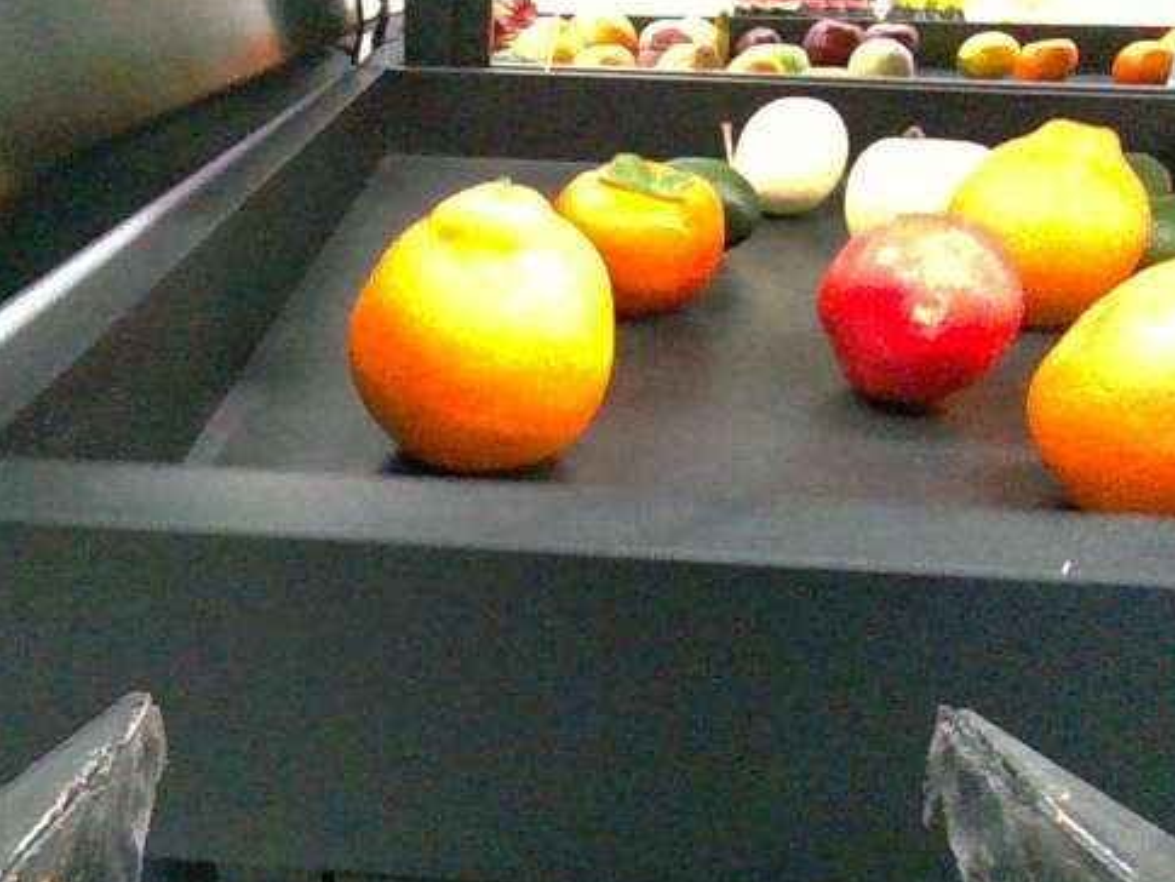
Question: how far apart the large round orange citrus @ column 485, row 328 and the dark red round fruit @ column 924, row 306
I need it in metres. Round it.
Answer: ~0.18 m

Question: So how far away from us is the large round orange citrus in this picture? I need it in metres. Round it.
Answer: ~0.28 m

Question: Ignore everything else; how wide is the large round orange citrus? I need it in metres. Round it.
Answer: ~0.09 m

